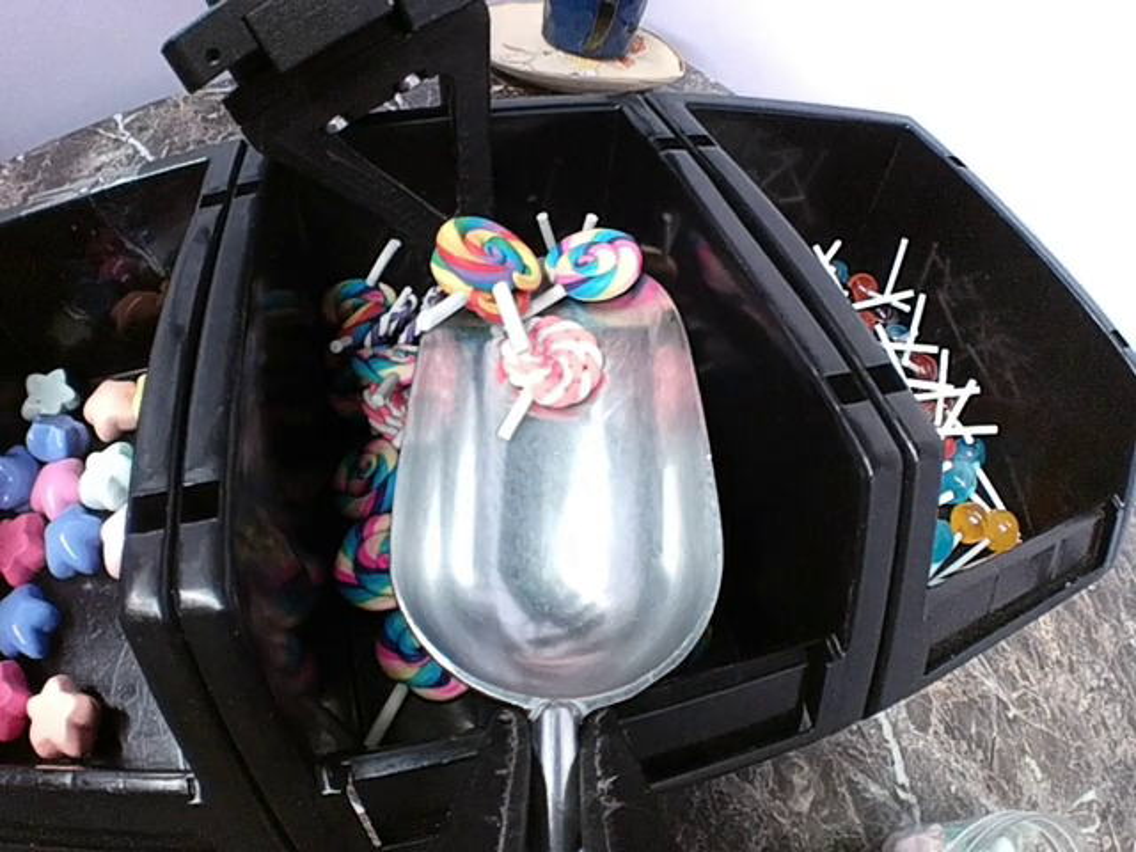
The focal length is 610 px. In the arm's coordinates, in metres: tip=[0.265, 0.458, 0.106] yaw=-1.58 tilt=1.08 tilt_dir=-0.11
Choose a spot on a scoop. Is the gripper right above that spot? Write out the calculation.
Scoop: at (558, 549)
Where the gripper would land: (496, 769)
Gap right in the picture ≈ 0.000 m
Gap up in the picture ≈ 0.032 m
Picture right, in the arm's axes = (cos(yaw), sin(yaw)) = (cos(-1.58), sin(-1.58)) = (-0.009, -1.000)
Picture up, in the arm's axes = (-sin(yaw), cos(yaw)) = (1.000, -0.009)
Move = gap right × picture right + gap up × picture up = 0.000 × (-0.009, -1.000) + 0.032 × (1.000, -0.009) = (0.032, 0.000) m
New position = tip + move = (0.265, 0.458) + (0.032, 0.000) = (0.297, 0.458) m
Length of the move = √(0.032² + 0.000²) = 0.032 m
Lined up (within 0.02 m)? 0.032 ≥ 0.02, so no
